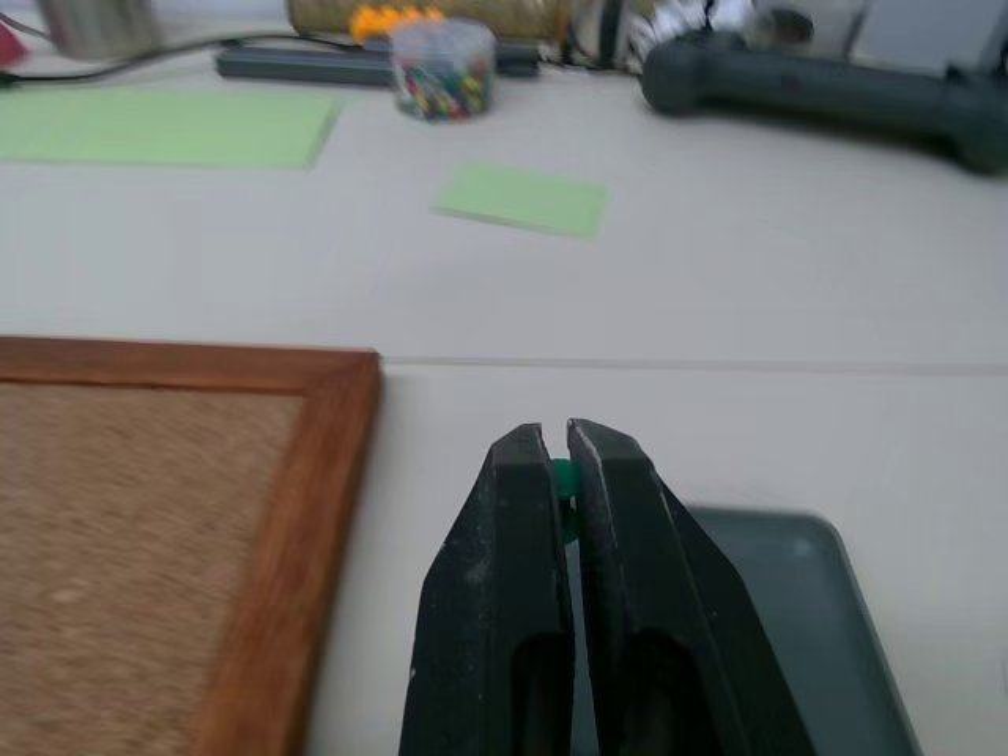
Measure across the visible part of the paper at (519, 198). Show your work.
Physical size: about 7.5 cm
Opposite edges: (448, 186), (600, 212)
Size in pixels = sqrt((600 - 448)^2 + (212 - 186)^2) = 154 px
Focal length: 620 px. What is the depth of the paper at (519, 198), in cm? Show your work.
Distance from the camera = focal length * physical size / size in pixels = 620 * 7.5 / 154 = 30.2 cm
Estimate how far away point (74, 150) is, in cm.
31.5
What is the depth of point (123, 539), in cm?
14.4
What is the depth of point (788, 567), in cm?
15.3
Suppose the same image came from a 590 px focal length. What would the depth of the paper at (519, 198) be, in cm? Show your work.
Distance from the camera = focal length * physical size / size in pixels = 590 * 7.5 / 154 = 28.7 cm
